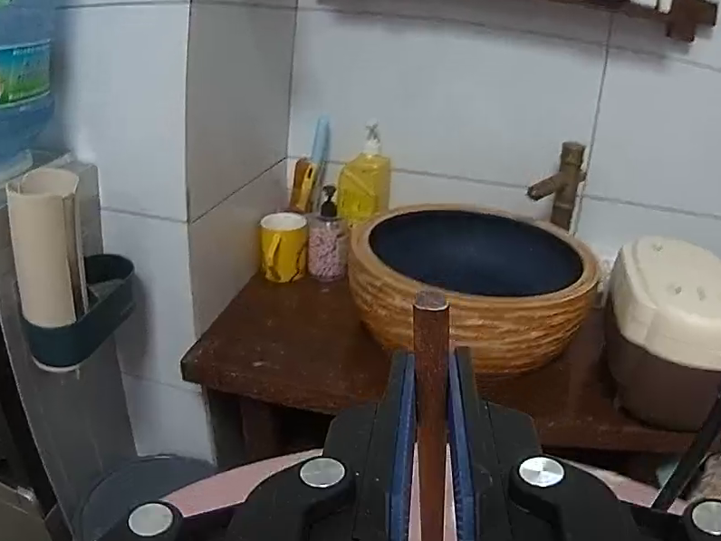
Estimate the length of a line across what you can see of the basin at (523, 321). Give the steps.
True size ≈ 33.3 cm
Edges: (350, 256), (585, 316)
Apparent size = √((585 - 350)² + (316 - 256)²) = 243 px
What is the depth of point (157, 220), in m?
0.715
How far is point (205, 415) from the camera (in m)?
0.823
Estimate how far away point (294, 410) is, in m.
0.782
